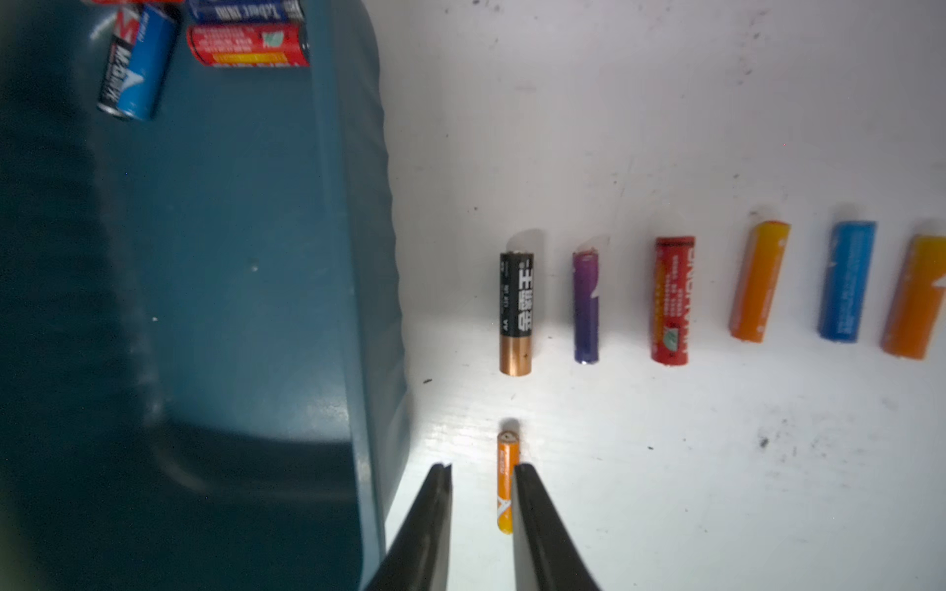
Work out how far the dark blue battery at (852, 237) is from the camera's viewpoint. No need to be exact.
119 mm

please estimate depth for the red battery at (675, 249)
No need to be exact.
123 mm

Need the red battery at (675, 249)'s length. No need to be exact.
46 mm

